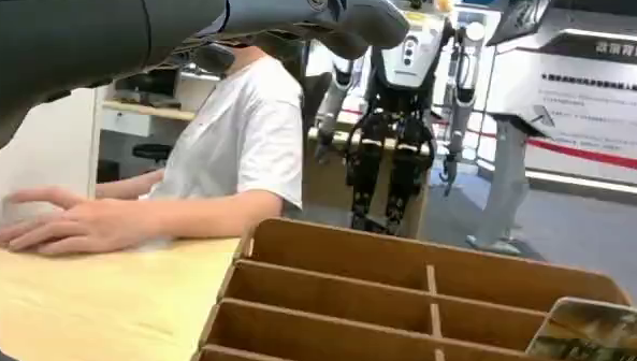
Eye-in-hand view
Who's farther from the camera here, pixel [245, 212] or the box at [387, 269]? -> Pixel [245, 212]
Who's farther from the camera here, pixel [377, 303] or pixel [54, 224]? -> Pixel [54, 224]
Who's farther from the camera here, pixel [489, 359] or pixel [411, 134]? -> Pixel [411, 134]
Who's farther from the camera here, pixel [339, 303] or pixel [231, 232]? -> Pixel [231, 232]
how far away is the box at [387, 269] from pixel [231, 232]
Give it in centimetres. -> Around 40.1 cm
